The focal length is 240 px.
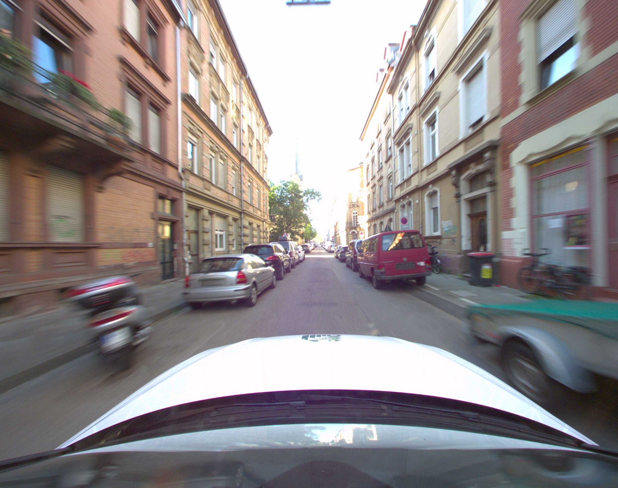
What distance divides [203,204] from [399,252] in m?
10.5

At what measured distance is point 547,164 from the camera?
630 centimetres

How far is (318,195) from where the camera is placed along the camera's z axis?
134 ft

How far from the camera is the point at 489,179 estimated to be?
7.82 metres

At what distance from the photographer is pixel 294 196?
42.5 m

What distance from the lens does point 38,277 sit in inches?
217

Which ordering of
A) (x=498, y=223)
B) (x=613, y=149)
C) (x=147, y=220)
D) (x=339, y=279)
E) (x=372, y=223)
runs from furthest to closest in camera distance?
(x=372, y=223) → (x=339, y=279) → (x=147, y=220) → (x=498, y=223) → (x=613, y=149)

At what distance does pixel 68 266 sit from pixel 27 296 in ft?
3.48

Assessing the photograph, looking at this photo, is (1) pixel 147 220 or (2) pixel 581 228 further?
(1) pixel 147 220

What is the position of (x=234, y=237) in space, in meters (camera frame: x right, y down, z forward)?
(-5.69, -0.52, 18.75)

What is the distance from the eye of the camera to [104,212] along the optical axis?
7208 mm

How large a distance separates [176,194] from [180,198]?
1.32 ft

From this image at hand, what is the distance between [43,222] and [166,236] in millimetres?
4582

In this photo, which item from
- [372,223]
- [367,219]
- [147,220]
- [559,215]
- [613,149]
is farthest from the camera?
[367,219]

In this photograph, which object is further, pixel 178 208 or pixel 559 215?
pixel 178 208

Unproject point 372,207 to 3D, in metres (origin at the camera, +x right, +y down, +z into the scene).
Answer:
(6.89, -3.87, 25.95)

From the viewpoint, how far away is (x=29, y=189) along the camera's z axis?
17.5 ft

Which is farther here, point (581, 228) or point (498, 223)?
point (498, 223)

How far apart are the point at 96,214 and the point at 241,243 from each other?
12207mm

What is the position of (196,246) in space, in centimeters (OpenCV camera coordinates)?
(-591, 14, 1294)

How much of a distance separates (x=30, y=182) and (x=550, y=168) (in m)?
12.5

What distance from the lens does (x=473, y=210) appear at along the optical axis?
30.7ft

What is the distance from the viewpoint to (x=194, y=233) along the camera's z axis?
42.4 feet
